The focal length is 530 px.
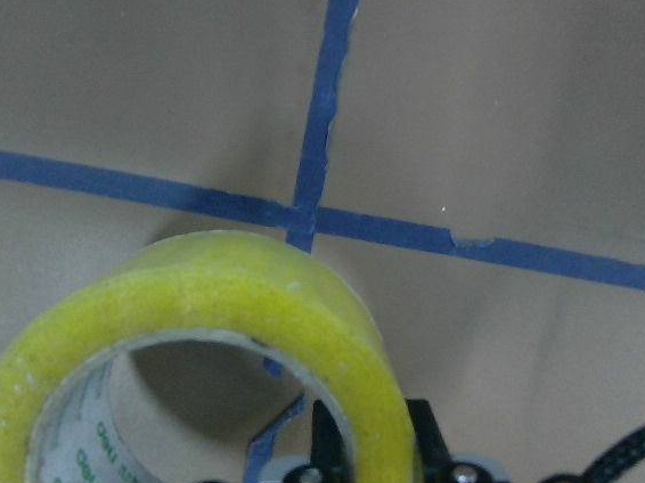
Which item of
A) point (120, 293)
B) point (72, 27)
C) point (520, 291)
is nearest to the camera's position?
point (120, 293)

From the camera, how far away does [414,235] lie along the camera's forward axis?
194mm

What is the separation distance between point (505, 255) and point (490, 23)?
8.2 centimetres

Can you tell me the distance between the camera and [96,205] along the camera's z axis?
0.190m

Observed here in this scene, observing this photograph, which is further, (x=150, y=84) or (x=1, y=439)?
(x=150, y=84)

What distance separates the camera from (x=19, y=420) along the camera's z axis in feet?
0.401

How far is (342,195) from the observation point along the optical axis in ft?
0.625

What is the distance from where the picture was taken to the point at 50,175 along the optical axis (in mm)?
188

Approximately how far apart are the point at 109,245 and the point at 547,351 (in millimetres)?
170

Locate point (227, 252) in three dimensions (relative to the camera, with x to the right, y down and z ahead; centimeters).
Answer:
(-2.6, 0.3, 14.6)

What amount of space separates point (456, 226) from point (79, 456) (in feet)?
0.473

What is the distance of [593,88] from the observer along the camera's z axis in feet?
0.603

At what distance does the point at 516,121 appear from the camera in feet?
0.610

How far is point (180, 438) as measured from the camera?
0.209m

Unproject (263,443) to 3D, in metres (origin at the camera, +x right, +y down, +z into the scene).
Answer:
(-0.023, 0.080, 0.210)

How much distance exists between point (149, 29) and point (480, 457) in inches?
7.95

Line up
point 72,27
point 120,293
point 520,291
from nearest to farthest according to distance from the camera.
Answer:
point 120,293 < point 72,27 < point 520,291

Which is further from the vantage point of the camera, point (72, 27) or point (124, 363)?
point (124, 363)

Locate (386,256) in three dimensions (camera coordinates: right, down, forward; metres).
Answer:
(0.024, 0.006, 0.195)

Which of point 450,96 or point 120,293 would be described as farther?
point 450,96

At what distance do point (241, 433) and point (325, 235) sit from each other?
86 millimetres

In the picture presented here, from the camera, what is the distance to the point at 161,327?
0.402 ft

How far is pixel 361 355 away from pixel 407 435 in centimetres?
2.5
